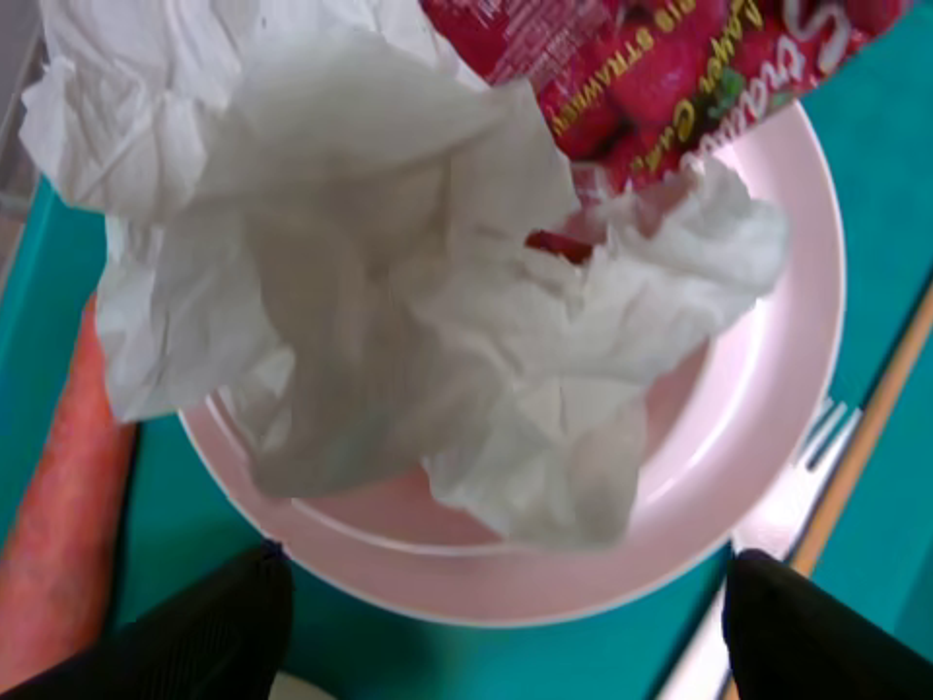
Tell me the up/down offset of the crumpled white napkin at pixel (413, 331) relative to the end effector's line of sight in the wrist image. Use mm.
It's 30 mm up.
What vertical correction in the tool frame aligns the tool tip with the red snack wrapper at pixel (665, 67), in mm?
Shift 68 mm up to line up.
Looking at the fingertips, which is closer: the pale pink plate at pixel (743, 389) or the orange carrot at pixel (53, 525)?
Should be the pale pink plate.
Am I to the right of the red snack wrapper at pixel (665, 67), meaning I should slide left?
No
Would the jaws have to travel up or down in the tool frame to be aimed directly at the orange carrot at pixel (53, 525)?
The gripper should go down.
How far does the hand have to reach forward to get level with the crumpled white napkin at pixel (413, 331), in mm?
24 mm in the pointing direction.
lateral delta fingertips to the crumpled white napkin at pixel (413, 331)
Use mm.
It comes to 15 mm to the left.
